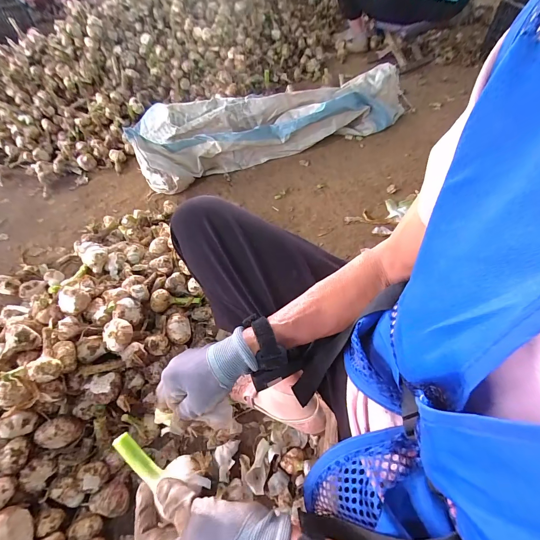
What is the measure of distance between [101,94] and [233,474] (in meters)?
1.38

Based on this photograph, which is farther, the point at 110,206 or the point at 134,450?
the point at 110,206

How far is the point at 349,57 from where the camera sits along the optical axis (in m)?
1.45

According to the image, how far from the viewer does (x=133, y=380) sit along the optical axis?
0.58m

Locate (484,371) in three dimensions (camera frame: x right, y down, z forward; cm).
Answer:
(9.5, 4.5, 13.2)

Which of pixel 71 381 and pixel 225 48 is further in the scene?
pixel 225 48

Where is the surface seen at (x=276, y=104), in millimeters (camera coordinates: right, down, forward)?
(24, -584, 1051)

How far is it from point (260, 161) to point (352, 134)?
14.30 inches

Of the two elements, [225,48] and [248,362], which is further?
[225,48]

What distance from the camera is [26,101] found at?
3.794 ft

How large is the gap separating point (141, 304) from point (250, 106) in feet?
2.57

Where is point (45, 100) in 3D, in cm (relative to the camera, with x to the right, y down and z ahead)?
(-88.5, -66.9, 117.3)

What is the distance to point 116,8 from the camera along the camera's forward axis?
4.157 feet

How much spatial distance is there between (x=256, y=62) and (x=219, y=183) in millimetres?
723

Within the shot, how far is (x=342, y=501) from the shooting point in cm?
25.2

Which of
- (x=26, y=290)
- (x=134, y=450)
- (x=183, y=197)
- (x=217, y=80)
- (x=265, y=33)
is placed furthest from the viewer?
(x=265, y=33)

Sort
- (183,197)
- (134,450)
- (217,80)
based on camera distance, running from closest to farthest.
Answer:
(134,450) → (183,197) → (217,80)

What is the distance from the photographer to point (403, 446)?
0.25 meters

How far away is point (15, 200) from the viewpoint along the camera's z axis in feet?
3.28

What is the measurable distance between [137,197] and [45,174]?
1.049 feet

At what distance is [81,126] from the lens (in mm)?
1168

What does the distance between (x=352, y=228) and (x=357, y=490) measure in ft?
2.38

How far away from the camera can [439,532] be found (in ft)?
0.71
